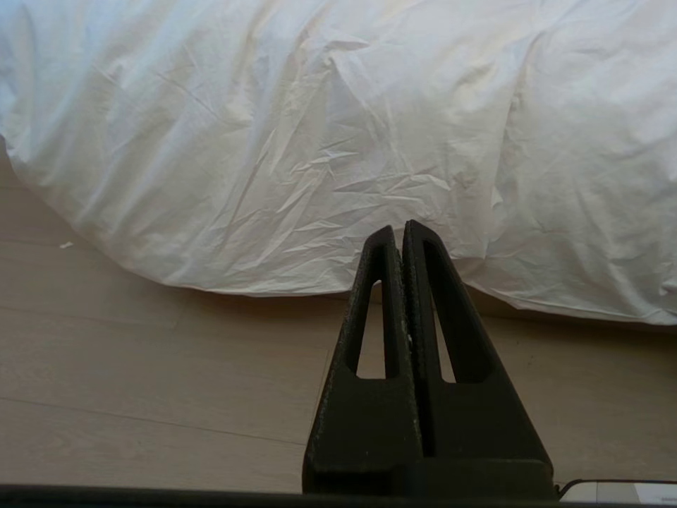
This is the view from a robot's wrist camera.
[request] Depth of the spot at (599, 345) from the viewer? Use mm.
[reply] Approx. 906 millimeters
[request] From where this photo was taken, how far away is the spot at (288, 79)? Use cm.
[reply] Approx. 61.0 centimeters
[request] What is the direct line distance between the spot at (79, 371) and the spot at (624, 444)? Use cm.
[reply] Approx. 104.4 centimeters
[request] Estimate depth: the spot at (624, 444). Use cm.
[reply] Approx. 77.9 centimeters
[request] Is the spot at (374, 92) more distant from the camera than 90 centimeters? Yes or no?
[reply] No
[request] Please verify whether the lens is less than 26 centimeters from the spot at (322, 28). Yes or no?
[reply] No
